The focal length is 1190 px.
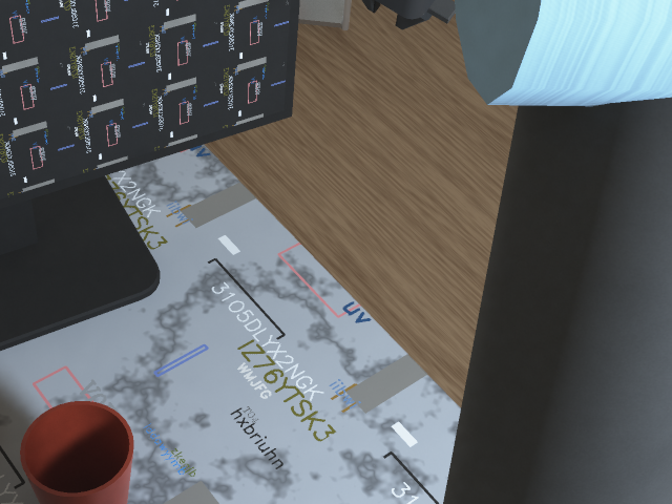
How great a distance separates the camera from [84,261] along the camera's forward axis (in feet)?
3.338

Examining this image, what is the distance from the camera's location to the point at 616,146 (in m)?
0.281

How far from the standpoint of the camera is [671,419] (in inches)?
13.03

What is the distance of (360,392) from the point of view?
963 mm

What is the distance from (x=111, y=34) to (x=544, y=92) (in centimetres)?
68.1

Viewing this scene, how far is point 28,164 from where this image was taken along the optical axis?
94.5 cm

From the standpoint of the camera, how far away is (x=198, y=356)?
0.974 m

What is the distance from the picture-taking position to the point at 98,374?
95.5 cm

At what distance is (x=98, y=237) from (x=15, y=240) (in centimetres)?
7.0

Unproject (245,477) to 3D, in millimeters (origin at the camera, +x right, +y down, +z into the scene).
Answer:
(-69, 171, 904)

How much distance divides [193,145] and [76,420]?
0.294 meters

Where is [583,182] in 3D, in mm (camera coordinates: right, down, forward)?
(60, -17, 291)

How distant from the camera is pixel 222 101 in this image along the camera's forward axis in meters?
1.005

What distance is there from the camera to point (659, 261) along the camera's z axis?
0.294 meters

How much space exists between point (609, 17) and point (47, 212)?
0.872m

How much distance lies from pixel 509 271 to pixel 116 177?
814 mm

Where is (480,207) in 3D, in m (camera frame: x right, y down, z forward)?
(0.269, -0.083, 2.218)
